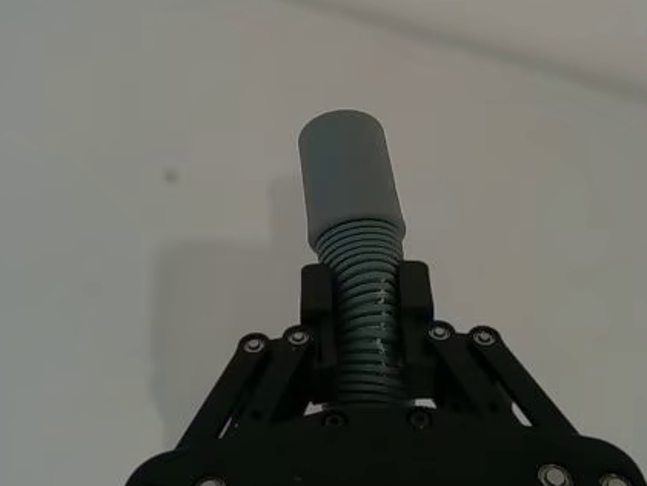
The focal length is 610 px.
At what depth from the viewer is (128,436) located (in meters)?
0.210

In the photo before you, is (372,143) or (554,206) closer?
(372,143)

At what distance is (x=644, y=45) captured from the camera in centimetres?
29.8

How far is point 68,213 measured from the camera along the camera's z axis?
0.818ft

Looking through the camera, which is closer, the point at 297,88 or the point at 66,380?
the point at 66,380

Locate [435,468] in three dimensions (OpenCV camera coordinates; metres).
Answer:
(0.020, 0.039, 0.108)

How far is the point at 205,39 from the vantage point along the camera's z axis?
313mm

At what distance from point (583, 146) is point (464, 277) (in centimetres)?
10.6

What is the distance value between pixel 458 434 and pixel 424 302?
1.96 inches

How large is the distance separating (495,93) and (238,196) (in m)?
0.149

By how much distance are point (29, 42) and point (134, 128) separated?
3.18 inches

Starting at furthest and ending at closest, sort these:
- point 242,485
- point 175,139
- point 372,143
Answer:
1. point 175,139
2. point 372,143
3. point 242,485

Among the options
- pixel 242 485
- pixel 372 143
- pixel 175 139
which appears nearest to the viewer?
pixel 242 485

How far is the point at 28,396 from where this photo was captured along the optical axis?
211mm

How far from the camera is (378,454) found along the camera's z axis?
11.1cm

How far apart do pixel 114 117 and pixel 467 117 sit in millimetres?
171

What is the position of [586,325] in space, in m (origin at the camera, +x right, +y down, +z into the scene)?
(0.108, 0.034, 0.246)

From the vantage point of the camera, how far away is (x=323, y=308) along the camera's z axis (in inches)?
6.31

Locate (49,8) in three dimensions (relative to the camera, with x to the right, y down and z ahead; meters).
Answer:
(-0.145, -0.124, 0.314)

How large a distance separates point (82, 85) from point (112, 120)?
0.093ft

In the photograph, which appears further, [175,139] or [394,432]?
[175,139]

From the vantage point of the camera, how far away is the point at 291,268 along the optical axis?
24.6 centimetres

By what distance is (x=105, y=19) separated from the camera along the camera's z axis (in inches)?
12.37
